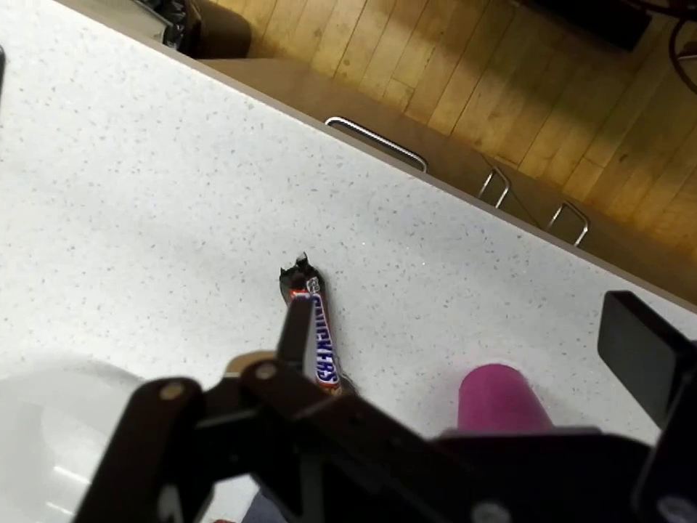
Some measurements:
<question>is the camera less than 9 inches away from pixel <444, 299></question>
<answer>No.</answer>
<question>Relative to pixel <23, 152>, how far back does the bowl located at <13, 444> sit? Reply in plain English.</question>
<answer>Subtracting the depth of pixel <23, 152> from that of the bowl located at <13, 444> gives 2.7 inches.</answer>
<question>So how far away from us is pixel <347, 323> in this picture? Reply in plain English.</question>
<answer>Seen from the camera, pixel <347, 323> lies at a depth of 16.4 inches.</answer>
<question>distance from camera to pixel <75, 342>? Reply in plain English.</question>
<answer>From where the picture was taken, pixel <75, 342> is about 17.6 inches away.</answer>
<question>Does pixel <336, 224> fall at a range of less than 6 inches from the camera?</question>
<answer>No.</answer>
<question>I'm wondering how far the bowl located at <13, 444> is from pixel <444, 299>. Reply in plain English.</question>
<answer>A straight line from pixel <444, 299> to the bowl located at <13, 444> would be 15.2 inches long.</answer>
